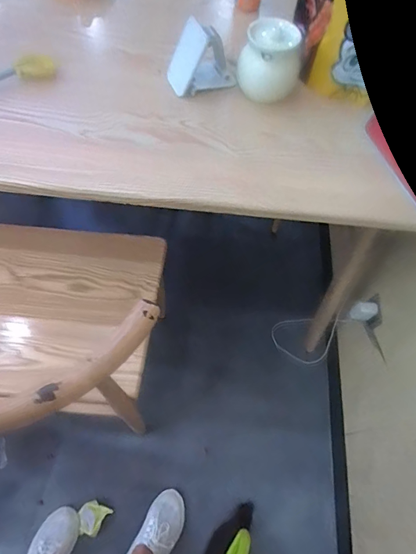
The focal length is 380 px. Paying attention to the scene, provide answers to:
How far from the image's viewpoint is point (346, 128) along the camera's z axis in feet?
2.14

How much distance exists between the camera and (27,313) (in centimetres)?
82.5

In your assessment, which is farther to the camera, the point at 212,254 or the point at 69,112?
the point at 212,254

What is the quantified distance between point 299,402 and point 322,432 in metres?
0.10

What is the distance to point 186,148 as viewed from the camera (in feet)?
2.03

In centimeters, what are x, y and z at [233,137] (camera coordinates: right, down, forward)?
(4.3, -23.7, 64.2)

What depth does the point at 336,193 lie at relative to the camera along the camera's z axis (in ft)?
1.97

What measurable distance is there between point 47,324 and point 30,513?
556mm

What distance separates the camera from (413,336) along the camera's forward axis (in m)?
0.76

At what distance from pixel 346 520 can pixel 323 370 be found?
1.247 ft

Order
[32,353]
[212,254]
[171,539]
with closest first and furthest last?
[32,353] < [171,539] < [212,254]

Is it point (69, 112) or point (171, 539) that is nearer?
point (69, 112)

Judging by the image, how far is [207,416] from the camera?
1.11m

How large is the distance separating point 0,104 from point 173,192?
0.35 m

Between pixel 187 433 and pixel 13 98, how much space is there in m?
0.92

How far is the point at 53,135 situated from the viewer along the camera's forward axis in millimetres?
623

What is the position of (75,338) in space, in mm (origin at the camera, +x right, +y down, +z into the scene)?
(-278, 130, 794)

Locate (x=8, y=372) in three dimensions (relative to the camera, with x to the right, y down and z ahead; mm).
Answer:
(-397, 190, 753)

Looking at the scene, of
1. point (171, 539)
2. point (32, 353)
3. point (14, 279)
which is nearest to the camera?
point (32, 353)

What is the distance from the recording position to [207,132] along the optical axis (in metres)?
0.65

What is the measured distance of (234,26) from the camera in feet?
2.66

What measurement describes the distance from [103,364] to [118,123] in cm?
40.2

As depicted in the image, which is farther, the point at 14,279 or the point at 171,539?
the point at 171,539
